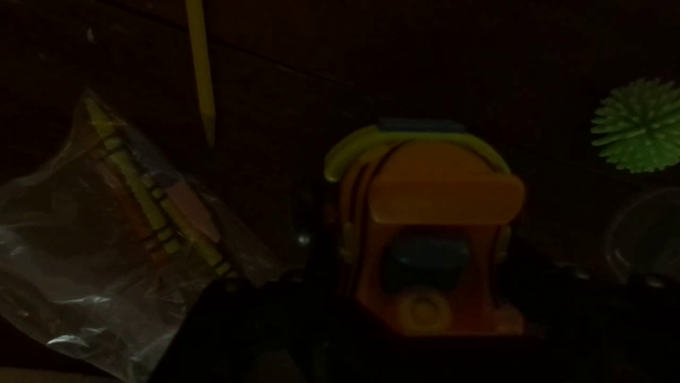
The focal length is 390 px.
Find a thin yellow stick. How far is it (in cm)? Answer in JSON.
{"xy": [201, 64], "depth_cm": 18.2}
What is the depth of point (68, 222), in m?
0.186
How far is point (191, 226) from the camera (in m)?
0.204
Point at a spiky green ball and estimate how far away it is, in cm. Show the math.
Location: (640, 128)
Endpoints: (635, 81), (635, 173)
Size in pixels = 173 − 81 = 92 px
True size ≈ 4.0 cm
Distance from the camera = focal length × true size / size in pixels = 390 × 4.0 / 92 = 17.0 cm
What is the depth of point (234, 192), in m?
0.204
